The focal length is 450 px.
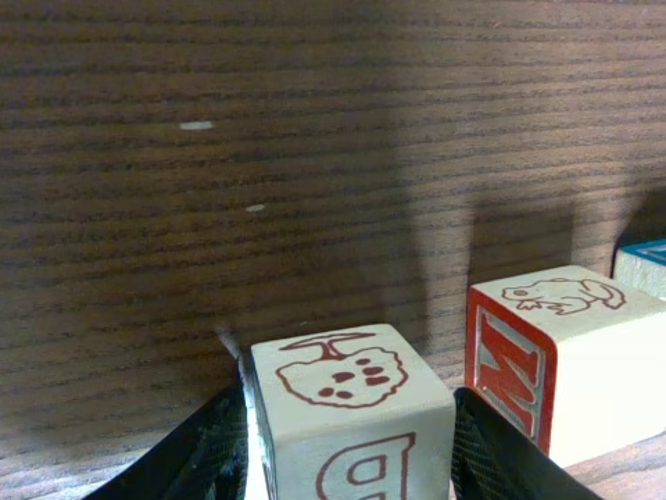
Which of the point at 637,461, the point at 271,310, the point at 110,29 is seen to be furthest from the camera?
the point at 637,461

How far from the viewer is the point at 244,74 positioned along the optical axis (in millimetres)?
80

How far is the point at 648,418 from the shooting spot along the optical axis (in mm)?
91

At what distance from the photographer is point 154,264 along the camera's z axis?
0.084 meters

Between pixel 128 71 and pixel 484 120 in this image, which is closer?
pixel 128 71

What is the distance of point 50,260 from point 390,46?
0.239 ft

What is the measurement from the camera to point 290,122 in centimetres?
8.5

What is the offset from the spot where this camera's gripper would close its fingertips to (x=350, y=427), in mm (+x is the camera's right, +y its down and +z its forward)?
(1, -6, -24)

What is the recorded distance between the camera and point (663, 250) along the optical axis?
111mm

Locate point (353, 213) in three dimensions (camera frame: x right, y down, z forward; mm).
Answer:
(4, -8, 93)

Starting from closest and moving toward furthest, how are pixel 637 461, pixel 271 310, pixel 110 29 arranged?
1. pixel 110 29
2. pixel 271 310
3. pixel 637 461

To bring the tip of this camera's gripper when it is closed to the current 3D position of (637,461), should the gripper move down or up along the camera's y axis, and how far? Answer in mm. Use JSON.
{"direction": "down", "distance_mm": 37}

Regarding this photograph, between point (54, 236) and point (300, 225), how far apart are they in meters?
0.043

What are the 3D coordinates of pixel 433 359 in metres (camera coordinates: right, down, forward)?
(0.024, 0.026, 0.109)

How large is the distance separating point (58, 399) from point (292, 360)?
0.147 feet

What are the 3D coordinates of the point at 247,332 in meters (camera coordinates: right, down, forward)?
(-0.017, 0.017, 0.093)

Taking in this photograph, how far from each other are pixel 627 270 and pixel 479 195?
48 millimetres

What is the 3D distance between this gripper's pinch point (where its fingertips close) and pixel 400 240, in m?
0.038

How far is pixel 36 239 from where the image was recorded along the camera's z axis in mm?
78

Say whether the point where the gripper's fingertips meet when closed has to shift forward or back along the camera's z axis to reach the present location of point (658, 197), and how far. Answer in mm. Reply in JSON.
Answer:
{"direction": "forward", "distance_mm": 20}

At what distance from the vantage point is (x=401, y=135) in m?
0.091

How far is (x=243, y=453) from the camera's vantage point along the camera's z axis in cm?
9.5

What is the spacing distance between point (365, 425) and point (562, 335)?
0.129 feet

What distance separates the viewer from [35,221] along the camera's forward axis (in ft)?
0.253

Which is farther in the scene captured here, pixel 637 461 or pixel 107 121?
pixel 637 461

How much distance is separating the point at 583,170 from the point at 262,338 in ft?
0.277
